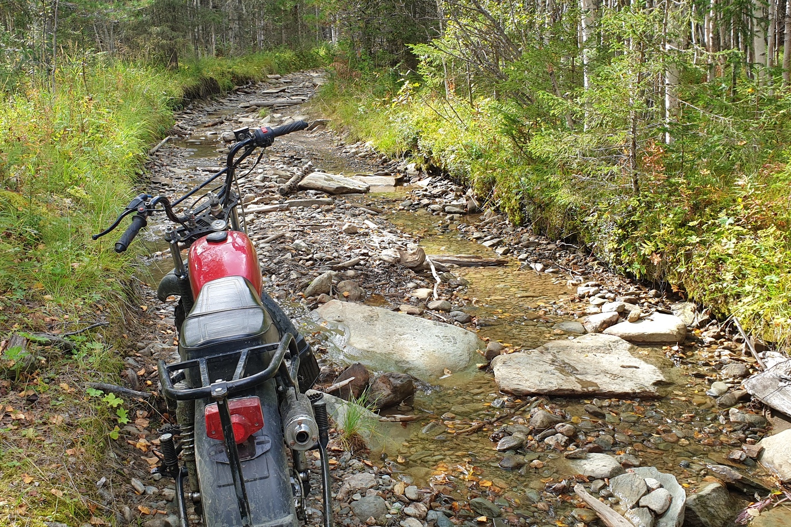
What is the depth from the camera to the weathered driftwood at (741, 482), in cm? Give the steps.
Opposite edges: (707, 464), (765, 496)
Real size across the view: about 37.9 cm
Size in the image = sqrt((765 - 707)^2 + (496 - 464)^2) = 66 px
Focal length: about 610 px
Depth = focal length * real size / size in the image = 610 * 37.9 / 66 = 350.3 cm
